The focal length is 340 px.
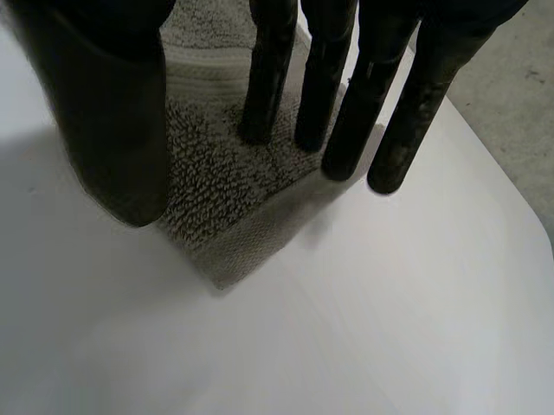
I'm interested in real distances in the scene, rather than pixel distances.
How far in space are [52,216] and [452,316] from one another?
248 mm

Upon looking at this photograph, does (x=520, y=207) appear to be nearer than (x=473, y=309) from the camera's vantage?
No

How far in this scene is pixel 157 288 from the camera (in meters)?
0.12

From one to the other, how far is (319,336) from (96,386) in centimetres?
9.3

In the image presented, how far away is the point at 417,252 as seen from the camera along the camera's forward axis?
24.6 cm

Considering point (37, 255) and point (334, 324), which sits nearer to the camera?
point (37, 255)

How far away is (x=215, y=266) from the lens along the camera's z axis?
140 mm

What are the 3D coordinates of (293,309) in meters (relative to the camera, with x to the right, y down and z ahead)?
(0.009, 0.048, 0.155)

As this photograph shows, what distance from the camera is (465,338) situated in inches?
9.33

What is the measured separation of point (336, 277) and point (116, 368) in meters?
0.11

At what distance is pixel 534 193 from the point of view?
22.36 inches

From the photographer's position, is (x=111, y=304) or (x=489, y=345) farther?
(x=489, y=345)

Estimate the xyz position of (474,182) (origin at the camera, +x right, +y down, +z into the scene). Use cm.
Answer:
(24.8, -2.7, 41.8)

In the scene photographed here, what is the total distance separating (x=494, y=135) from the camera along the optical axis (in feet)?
1.85

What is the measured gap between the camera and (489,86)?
538 mm

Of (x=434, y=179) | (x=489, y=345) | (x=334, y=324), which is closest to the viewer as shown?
(x=334, y=324)

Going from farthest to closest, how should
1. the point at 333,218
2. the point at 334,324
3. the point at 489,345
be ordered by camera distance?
the point at 489,345
the point at 333,218
the point at 334,324

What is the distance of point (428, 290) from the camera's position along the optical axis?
0.763ft

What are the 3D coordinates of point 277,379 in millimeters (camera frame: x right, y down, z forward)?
(1, 69, 135)

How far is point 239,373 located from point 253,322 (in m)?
0.02

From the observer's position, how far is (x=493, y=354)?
10.01 inches

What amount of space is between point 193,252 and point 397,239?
0.508ft

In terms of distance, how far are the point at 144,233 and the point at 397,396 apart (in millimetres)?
147
